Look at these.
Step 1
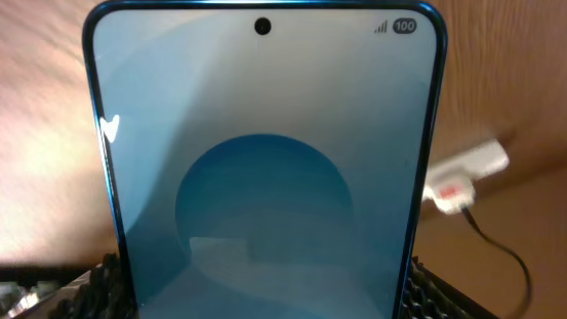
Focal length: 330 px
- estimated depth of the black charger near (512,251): 72.7 centimetres
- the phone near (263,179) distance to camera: 7.7 centimetres
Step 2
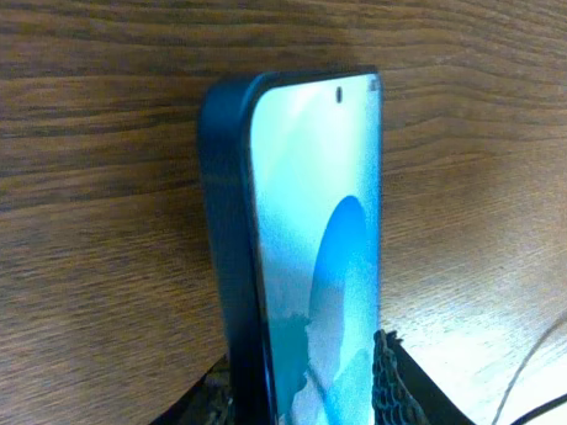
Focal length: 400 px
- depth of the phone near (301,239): 8.4 centimetres
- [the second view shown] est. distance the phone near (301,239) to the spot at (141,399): 6.8 centimetres
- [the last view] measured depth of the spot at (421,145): 13.7 centimetres
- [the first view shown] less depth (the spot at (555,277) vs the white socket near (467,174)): the white socket near (467,174)
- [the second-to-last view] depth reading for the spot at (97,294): 7.3 centimetres
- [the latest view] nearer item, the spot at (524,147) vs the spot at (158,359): the spot at (158,359)
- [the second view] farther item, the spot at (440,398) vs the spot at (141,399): the spot at (141,399)
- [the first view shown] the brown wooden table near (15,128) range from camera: 18.7 centimetres
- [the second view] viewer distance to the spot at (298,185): 8.1 centimetres
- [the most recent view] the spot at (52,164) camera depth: 8.9 centimetres
